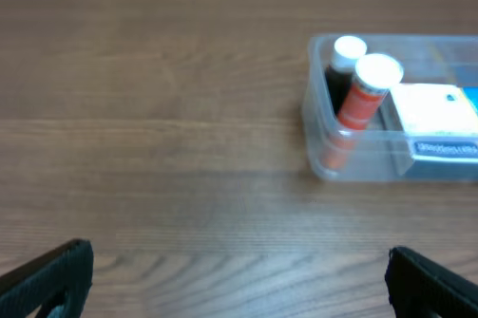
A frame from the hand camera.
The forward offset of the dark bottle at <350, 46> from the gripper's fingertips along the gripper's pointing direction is 0.22 metres.
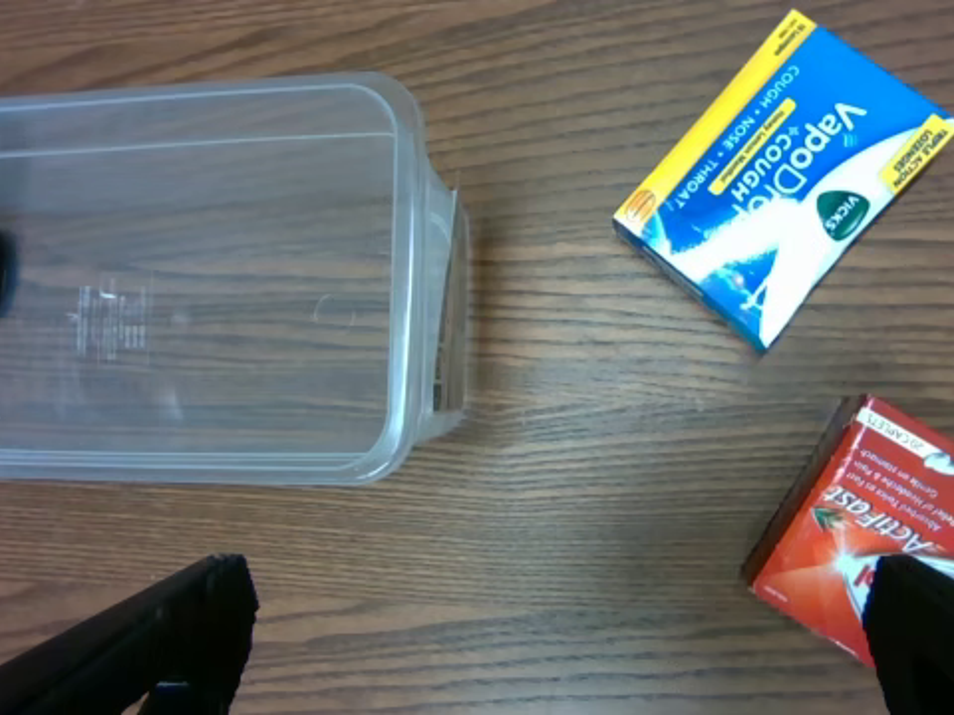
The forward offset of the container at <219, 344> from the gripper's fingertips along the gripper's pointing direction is 0.22 metres.
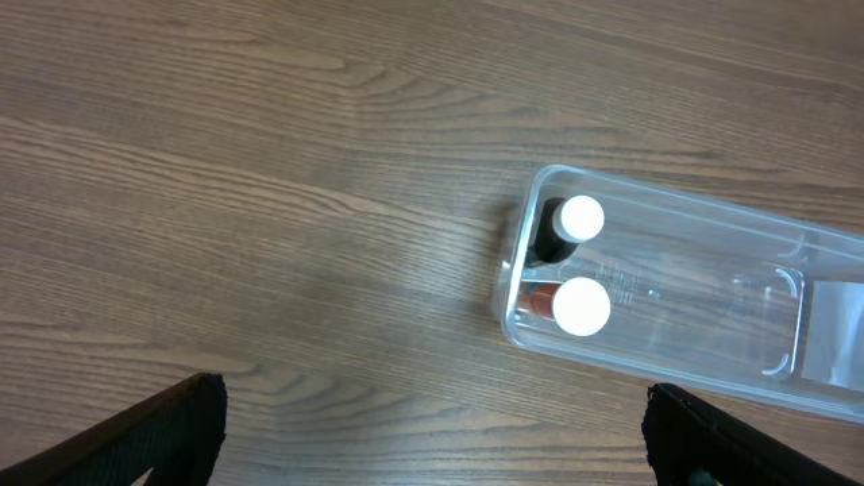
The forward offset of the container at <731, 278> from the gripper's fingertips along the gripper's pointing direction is 0.29 metres.
